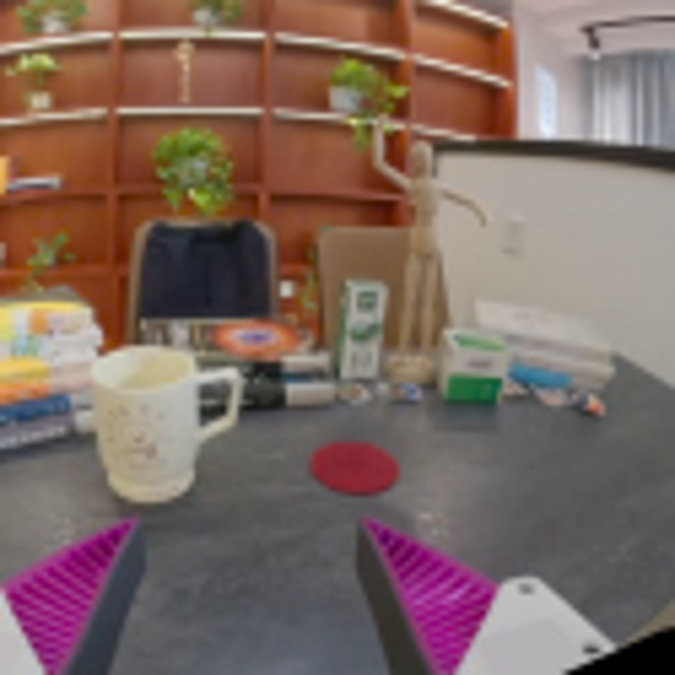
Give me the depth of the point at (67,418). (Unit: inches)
About 16.7 inches

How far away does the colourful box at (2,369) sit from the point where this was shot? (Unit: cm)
About 40.1 centimeters

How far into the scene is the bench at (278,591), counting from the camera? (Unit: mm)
About 292 millimeters

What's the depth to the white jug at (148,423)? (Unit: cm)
About 33.0 centimeters

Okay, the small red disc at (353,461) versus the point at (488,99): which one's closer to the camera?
The small red disc at (353,461)

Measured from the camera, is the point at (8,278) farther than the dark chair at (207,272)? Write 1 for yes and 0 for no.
1

